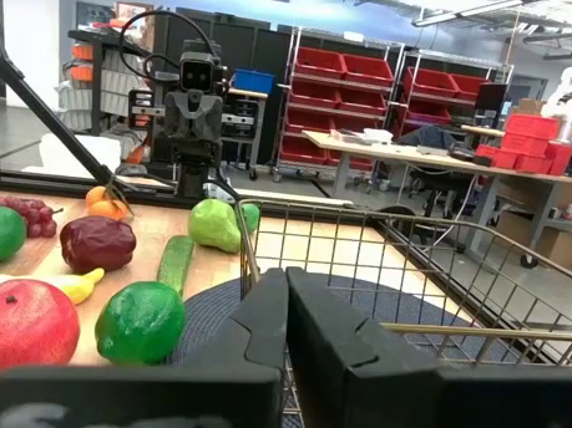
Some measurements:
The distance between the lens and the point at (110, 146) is 2.27 metres.
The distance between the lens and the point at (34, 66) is 4.90 metres.
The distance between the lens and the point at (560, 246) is 3.30 metres.
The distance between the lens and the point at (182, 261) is 0.47 metres.
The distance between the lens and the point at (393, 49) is 4.63 metres.
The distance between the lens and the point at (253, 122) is 4.34 metres.
